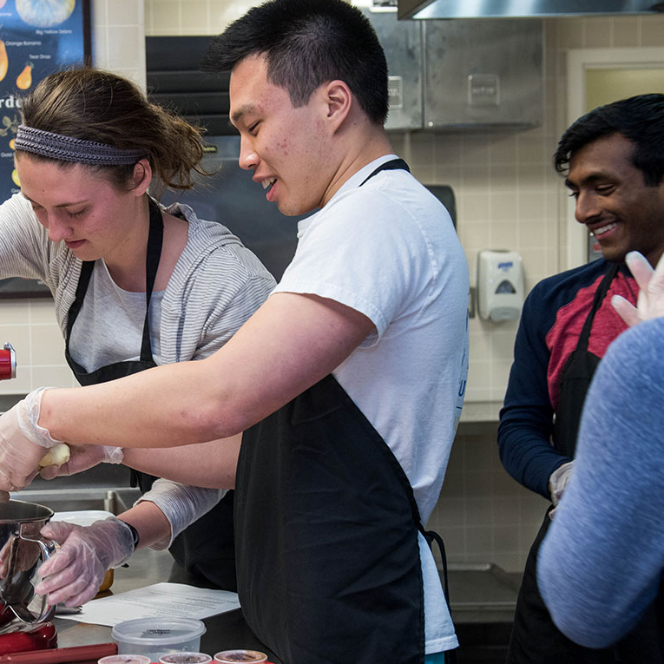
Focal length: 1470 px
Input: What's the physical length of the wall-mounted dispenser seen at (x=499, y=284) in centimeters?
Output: 22 cm
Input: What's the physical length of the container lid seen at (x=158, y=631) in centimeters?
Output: 12 cm
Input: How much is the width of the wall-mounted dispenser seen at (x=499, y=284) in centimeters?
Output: 14 cm
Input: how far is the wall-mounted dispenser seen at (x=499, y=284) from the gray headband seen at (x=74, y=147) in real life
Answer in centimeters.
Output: 250 cm
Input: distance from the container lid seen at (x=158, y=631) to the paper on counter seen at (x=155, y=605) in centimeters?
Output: 23 cm
